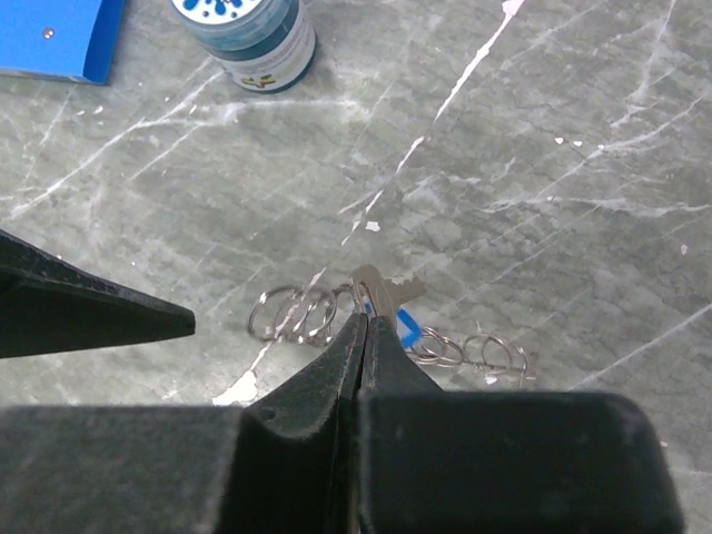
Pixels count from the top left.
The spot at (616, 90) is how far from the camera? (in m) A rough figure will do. 0.27 meters.
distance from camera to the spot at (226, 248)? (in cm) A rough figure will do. 31 centimeters.
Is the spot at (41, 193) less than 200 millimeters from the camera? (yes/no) No.
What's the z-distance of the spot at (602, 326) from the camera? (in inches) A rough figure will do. 10 inches.
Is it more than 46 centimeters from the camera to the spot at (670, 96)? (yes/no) No.
